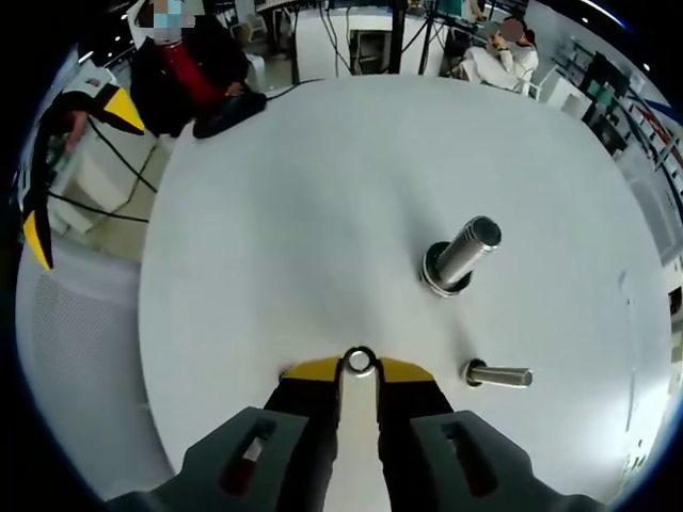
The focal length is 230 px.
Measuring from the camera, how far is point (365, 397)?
0.406ft

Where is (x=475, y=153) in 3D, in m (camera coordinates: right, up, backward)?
(0.140, 0.121, -0.205)

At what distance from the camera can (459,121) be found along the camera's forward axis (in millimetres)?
229

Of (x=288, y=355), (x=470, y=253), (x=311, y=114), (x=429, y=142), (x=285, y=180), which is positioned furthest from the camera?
(x=311, y=114)

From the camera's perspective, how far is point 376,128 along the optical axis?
21.5 cm

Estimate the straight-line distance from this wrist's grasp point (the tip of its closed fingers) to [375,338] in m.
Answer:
0.021

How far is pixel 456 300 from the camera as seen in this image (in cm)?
14.6

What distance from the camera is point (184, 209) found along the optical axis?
18.2cm

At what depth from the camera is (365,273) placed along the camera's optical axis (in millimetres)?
154

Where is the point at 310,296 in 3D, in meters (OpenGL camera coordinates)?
(-0.027, -0.023, -0.149)

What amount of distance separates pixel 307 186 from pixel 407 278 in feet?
0.366

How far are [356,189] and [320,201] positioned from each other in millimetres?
32

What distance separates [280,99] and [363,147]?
0.170 m

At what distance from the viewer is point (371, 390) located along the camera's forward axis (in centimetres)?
12.5

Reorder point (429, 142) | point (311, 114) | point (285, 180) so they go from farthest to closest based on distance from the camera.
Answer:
point (311, 114), point (429, 142), point (285, 180)

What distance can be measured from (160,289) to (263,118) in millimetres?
230

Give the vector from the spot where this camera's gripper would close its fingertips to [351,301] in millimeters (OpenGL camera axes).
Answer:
(-3, 35, -22)

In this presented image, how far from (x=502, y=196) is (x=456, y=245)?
135 mm

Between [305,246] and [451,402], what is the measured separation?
5.97 inches

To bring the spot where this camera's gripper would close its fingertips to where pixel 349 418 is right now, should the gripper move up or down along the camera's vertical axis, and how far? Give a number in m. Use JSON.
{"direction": "down", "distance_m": 0.038}

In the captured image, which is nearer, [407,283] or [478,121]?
[407,283]

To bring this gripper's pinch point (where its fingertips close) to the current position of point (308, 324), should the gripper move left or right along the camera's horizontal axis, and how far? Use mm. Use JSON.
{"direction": "left", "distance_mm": 31}

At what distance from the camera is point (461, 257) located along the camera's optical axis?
105mm

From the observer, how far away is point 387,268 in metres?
0.156

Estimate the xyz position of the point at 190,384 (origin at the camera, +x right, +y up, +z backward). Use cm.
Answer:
(-12.2, -9.5, -12.2)

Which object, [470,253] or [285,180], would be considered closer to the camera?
[470,253]
